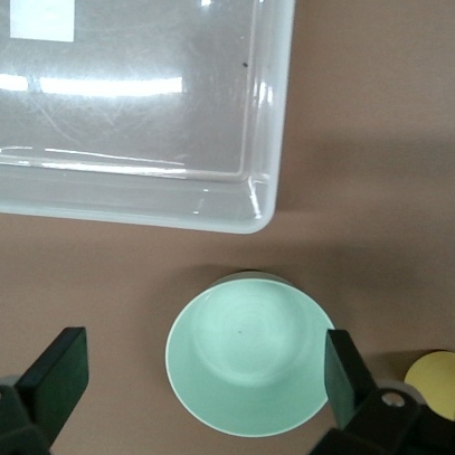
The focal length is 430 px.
(1) Is the mint-green bowl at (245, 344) to your left, gripper-wise? Answer in JSON.
Solution: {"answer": false}
(2) Is the yellow cup to your left, gripper-wise? Answer in JSON.
Solution: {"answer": false}
(3) From the fingertips, how far forward (along the gripper axis) is the yellow cup? In millimeters, please. Answer in JSON.
Solution: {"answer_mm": 122}
